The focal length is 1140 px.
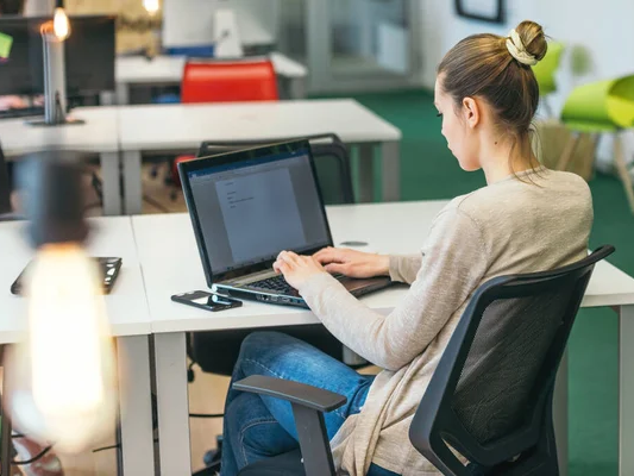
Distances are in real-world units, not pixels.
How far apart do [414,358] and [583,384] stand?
1.86 m

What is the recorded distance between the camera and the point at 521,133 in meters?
1.99

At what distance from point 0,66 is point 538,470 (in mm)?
3667

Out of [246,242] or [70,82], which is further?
[70,82]

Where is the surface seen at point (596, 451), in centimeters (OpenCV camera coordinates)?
(78, 60, 318)

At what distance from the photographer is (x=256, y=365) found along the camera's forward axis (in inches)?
90.2

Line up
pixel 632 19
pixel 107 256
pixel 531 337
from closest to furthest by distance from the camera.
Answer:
pixel 531 337, pixel 107 256, pixel 632 19

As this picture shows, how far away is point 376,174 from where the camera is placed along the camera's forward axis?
6.98 meters

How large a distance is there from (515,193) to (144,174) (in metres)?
5.56

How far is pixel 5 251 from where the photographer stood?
2.73m

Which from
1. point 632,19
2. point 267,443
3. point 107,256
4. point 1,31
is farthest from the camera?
point 632,19

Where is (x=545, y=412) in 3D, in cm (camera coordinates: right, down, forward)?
(40, 31, 201)

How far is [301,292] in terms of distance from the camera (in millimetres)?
2204

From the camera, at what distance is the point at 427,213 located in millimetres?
3137

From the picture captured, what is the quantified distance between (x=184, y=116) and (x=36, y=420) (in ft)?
7.58

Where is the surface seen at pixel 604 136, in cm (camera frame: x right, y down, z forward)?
(176, -62, 695)

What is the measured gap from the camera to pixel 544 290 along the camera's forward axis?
1.73m

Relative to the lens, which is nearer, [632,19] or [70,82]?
[70,82]

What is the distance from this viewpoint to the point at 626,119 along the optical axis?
5.88 meters

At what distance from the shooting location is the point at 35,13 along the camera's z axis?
6.94 meters

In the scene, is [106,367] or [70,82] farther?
[70,82]

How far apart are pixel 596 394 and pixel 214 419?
1.20 meters

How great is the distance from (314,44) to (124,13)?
3.45 m
